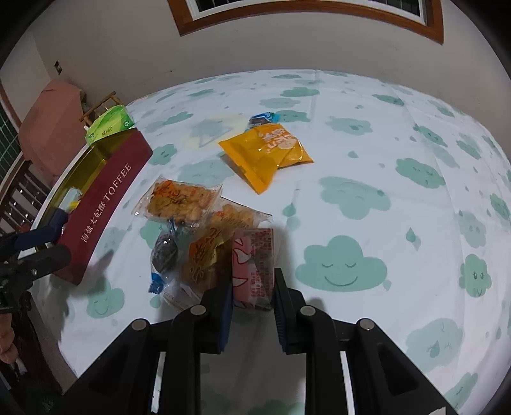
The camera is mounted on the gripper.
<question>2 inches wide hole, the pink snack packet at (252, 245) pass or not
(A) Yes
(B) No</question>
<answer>(A) Yes</answer>
